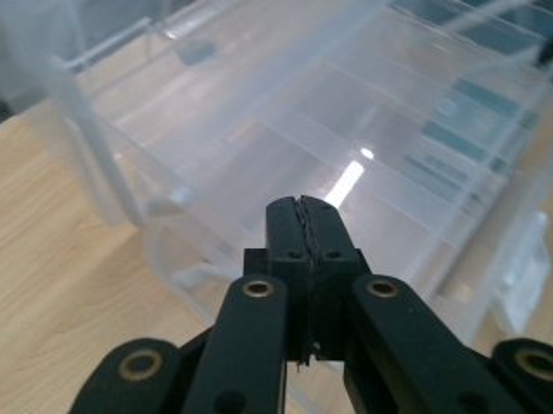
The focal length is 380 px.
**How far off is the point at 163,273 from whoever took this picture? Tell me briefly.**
The camera is 319 mm from the point at 163,273.

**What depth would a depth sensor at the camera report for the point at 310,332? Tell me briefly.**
Roughly 84 mm from the viewpoint.

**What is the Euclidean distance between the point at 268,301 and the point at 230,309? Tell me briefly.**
It comes to 7 mm.

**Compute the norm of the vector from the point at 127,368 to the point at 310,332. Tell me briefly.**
approx 41 mm

